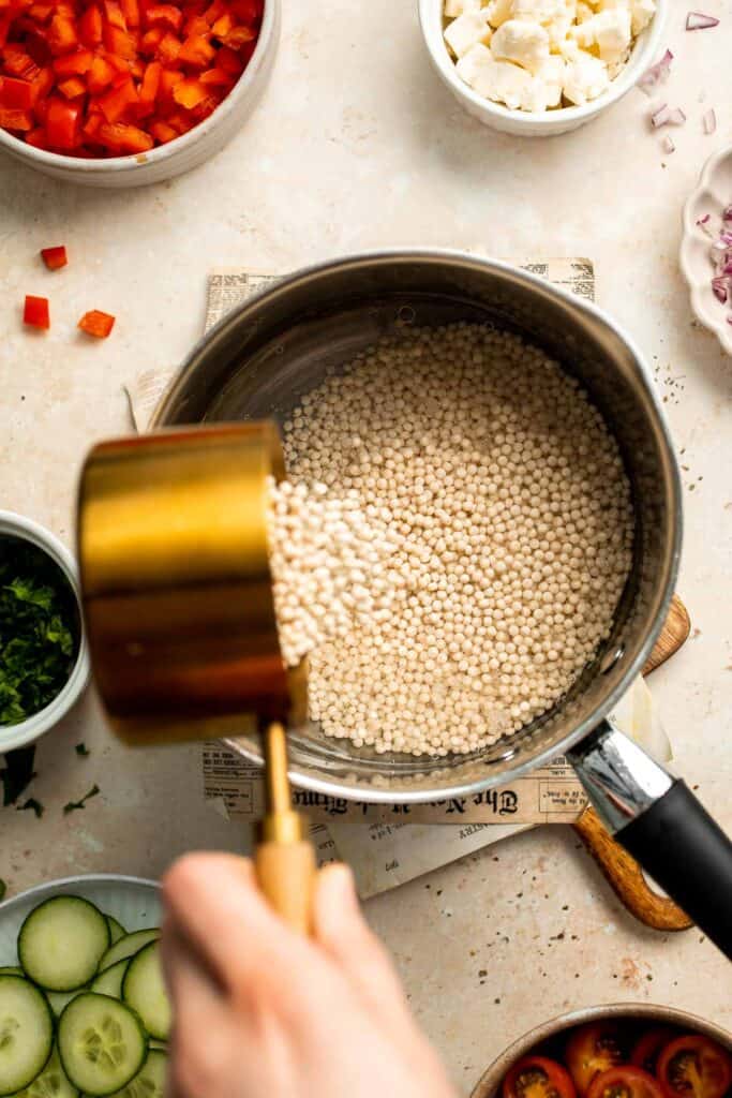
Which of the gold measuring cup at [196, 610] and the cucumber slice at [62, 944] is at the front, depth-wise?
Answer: Closer: the gold measuring cup
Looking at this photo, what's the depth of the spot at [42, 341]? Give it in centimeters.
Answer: That's 65.3cm.
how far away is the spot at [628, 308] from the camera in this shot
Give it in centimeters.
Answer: Estimated at 64.3cm.
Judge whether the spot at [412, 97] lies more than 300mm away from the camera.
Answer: Yes
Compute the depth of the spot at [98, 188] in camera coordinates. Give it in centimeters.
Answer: The spot at [98, 188] sits about 64.9cm away.
